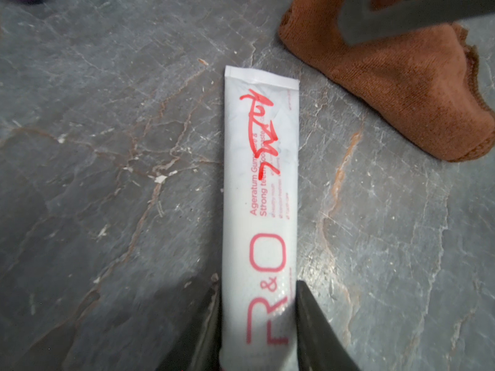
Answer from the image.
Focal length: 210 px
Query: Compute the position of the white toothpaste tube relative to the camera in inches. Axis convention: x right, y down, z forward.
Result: (0.1, 2.1, 2.9)
